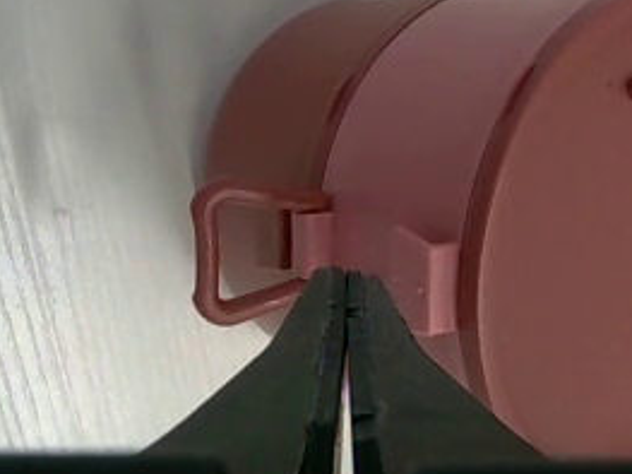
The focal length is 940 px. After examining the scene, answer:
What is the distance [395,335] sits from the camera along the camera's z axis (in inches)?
4.46

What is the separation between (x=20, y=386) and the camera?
12.89 inches

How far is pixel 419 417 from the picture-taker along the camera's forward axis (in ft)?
0.289

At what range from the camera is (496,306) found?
0.706ft

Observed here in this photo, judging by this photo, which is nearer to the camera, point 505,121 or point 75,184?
point 505,121

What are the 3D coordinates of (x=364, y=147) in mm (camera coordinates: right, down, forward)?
(13, -24, 246)

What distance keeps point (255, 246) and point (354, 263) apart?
1.57 inches

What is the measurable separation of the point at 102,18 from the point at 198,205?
0.360ft

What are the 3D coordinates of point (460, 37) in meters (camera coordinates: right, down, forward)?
(0.038, -0.052, 0.241)

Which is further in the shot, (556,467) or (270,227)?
(270,227)

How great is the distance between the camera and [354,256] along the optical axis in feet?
0.803

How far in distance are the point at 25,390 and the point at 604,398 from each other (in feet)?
0.634

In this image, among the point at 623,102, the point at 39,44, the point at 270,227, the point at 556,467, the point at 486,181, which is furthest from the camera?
the point at 39,44

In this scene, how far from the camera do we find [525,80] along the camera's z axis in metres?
0.210

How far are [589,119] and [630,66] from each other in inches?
0.73

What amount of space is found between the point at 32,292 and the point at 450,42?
16.9cm

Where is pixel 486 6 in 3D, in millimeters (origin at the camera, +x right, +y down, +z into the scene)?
(47, -63, 250)

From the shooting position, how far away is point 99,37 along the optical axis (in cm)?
31.9

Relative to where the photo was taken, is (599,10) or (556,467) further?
(599,10)

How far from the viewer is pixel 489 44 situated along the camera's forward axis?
0.752 feet

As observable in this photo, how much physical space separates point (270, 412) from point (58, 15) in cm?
25.3

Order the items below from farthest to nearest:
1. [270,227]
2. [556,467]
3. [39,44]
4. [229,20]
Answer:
[229,20]
[39,44]
[270,227]
[556,467]

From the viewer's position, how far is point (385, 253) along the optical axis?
0.760ft
